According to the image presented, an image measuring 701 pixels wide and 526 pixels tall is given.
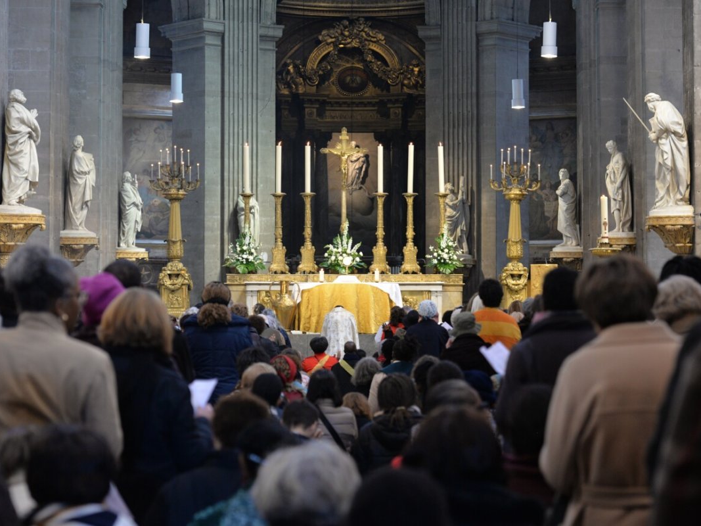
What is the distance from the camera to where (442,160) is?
72.6 ft

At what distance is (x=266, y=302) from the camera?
2185 centimetres

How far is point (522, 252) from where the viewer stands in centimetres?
2185

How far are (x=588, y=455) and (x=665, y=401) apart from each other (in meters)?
1.20

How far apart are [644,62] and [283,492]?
1549cm

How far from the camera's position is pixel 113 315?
466 centimetres

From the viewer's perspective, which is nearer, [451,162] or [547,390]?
[547,390]

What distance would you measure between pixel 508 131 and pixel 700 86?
12.3m

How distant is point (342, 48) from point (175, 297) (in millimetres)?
11475

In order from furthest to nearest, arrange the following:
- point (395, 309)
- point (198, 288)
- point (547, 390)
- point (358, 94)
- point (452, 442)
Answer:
point (358, 94), point (198, 288), point (395, 309), point (547, 390), point (452, 442)

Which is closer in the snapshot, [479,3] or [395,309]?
[395,309]

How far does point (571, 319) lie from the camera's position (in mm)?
5147

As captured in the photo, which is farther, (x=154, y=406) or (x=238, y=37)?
(x=238, y=37)

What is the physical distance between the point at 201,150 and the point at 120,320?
71.3 ft

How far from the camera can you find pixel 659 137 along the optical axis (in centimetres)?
1497

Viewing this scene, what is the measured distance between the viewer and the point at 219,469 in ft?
13.8

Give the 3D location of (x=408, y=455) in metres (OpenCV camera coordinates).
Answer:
(0.18, 0.59, 3.71)

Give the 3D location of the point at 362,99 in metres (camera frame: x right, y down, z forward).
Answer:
(0.32, -4.20, 30.93)

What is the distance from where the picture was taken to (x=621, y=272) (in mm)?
3853

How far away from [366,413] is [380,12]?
24.1m

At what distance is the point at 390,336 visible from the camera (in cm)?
1275

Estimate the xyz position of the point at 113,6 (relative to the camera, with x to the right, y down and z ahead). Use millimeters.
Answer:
(-4493, -4874, 22784)

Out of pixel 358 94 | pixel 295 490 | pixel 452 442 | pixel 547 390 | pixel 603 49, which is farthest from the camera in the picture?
pixel 358 94
